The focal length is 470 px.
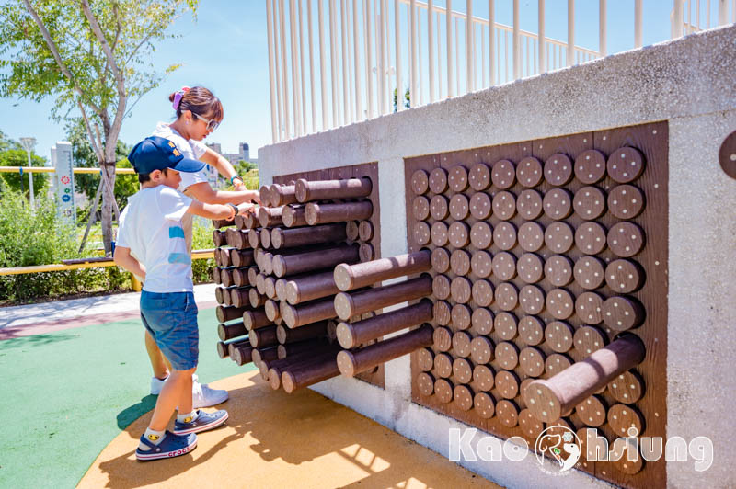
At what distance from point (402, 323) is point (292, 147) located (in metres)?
1.95

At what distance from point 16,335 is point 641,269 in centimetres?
697

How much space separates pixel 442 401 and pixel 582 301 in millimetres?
1126

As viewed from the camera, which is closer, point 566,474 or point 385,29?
point 566,474

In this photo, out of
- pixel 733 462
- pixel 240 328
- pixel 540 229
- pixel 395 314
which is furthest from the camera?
pixel 240 328

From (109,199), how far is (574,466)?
34.2 feet

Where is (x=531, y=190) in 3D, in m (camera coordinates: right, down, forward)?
(0.76, -0.25, 2.18)

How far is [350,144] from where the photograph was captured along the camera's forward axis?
325 cm

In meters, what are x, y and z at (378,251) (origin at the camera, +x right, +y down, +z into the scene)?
(0.07, 0.05, 3.13)

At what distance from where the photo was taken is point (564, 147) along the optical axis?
207cm

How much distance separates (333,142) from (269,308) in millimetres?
1297

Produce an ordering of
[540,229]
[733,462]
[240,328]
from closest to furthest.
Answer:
[733,462]
[540,229]
[240,328]

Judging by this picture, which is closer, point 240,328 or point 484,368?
point 484,368

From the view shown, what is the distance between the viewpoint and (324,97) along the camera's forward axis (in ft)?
11.8

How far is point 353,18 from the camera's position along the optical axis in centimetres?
324

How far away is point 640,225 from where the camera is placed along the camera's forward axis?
1843 millimetres

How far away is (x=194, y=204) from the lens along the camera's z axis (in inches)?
116

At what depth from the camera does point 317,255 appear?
2965mm

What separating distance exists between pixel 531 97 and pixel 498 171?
1.21 feet

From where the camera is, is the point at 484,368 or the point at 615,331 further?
the point at 484,368

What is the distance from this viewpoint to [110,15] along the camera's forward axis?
31.9 ft

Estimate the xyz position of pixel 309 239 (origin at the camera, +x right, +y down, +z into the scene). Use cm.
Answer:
(-38, -3, 308)

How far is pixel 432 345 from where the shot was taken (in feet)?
9.14
